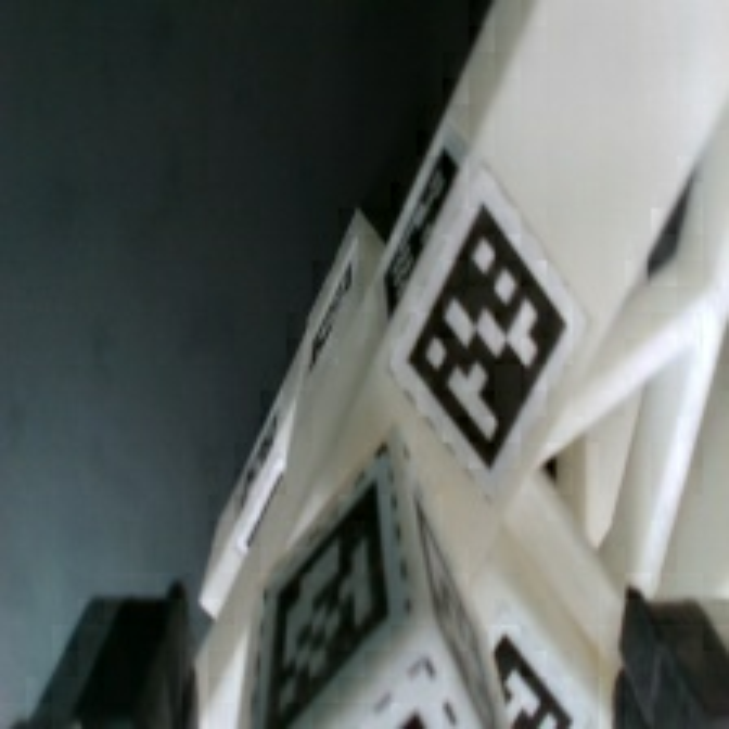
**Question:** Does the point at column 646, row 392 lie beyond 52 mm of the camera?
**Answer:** Yes

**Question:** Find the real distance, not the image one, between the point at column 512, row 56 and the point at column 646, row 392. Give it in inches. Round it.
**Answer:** 2 in

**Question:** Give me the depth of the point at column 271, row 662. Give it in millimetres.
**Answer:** 73 mm

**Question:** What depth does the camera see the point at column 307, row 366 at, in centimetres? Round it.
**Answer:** 15 cm

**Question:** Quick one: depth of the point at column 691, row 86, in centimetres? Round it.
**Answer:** 8 cm

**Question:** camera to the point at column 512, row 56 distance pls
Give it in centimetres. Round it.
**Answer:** 8 cm

